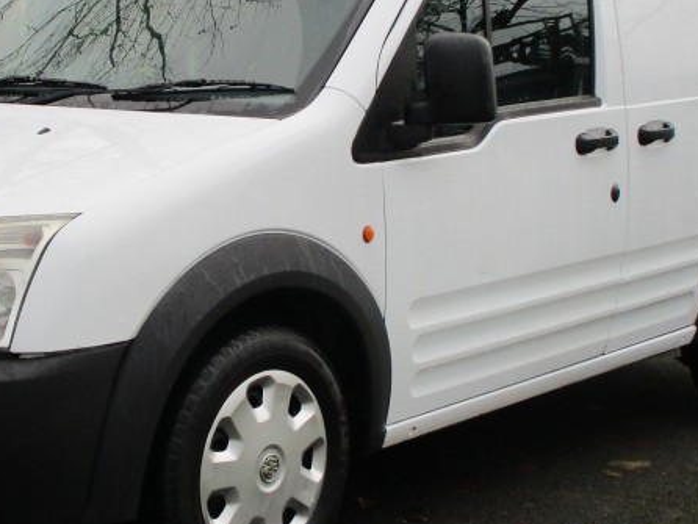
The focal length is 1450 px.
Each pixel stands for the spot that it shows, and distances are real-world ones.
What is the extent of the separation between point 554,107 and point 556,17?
0.32 meters

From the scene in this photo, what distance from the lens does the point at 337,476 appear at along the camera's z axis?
421 centimetres

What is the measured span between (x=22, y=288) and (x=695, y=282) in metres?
3.16

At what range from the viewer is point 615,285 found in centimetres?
525

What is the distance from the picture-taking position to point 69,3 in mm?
4831

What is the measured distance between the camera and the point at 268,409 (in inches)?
155

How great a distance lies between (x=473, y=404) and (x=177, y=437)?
134cm

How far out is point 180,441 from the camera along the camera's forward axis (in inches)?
144

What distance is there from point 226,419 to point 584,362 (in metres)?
1.78

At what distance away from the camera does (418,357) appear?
14.6ft

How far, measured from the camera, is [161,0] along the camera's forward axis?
4.61 meters

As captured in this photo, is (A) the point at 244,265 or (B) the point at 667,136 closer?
(A) the point at 244,265

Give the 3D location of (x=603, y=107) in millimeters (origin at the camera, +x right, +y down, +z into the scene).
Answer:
(883, -542, 5140)

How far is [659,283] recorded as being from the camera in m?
5.51

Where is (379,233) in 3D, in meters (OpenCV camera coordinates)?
(0.09, -0.08, 4.23)

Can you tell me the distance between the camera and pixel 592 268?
5106mm

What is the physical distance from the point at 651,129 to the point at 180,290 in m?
2.37

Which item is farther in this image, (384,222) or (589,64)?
(589,64)

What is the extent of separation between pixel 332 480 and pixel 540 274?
111 cm

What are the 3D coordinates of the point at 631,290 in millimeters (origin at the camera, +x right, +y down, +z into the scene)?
(1012, 99, 5348)
